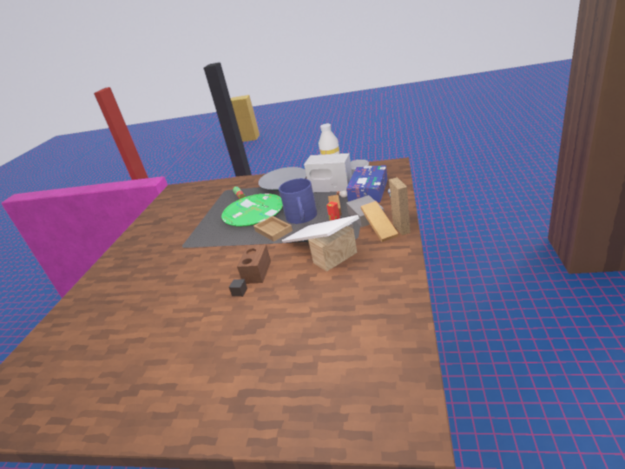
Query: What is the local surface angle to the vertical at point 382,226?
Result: 70 deg
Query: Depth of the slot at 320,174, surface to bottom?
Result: 1.2 centimeters
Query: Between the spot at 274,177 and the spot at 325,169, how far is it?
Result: 23.7 centimeters
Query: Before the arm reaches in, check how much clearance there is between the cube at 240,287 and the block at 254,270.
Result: 1.6 centimeters
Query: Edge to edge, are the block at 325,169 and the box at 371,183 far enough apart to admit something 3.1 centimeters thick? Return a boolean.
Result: false
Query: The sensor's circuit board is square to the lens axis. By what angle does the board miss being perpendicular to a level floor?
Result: 31 deg
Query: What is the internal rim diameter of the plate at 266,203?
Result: 17.7 centimeters
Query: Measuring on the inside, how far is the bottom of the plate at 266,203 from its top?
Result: 1.1 centimeters
